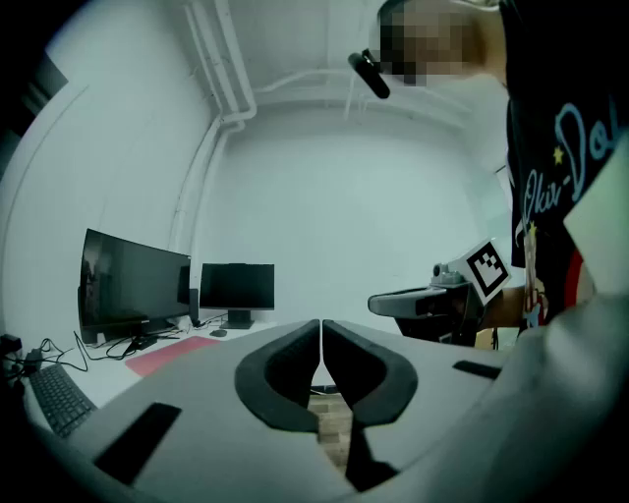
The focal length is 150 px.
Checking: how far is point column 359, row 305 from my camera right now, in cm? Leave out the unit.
121.4
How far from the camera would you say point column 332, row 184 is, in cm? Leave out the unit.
143.8
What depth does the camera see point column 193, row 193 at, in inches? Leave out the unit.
40.0
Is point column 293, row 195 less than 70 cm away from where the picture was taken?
no
